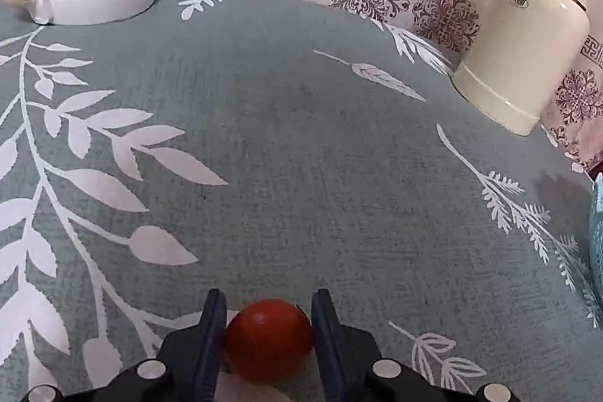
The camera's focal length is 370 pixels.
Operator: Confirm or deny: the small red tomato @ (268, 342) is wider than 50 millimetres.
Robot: no
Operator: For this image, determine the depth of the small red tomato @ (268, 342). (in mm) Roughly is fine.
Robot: 107
